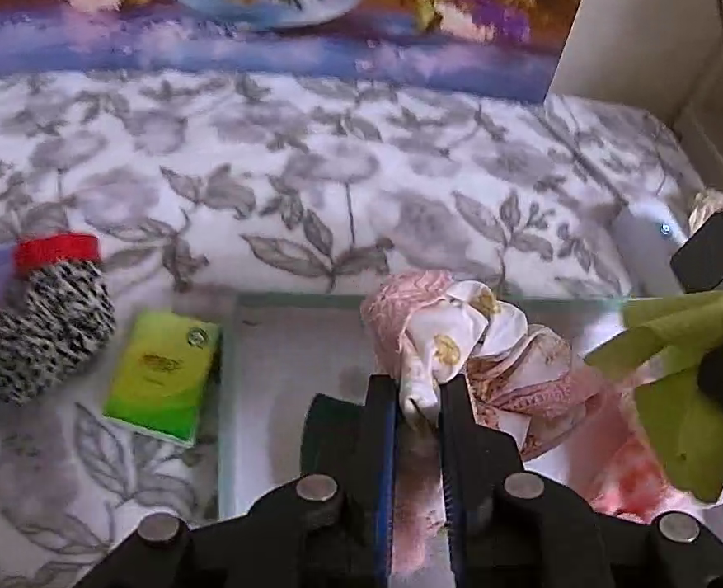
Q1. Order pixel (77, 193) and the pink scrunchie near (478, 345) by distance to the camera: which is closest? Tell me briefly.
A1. The pink scrunchie near (478, 345) sits closer.

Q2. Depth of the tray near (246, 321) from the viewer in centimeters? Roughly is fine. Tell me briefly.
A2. I'd say 28 centimetres.

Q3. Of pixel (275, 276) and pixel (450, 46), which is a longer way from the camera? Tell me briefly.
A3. Probably pixel (450, 46).

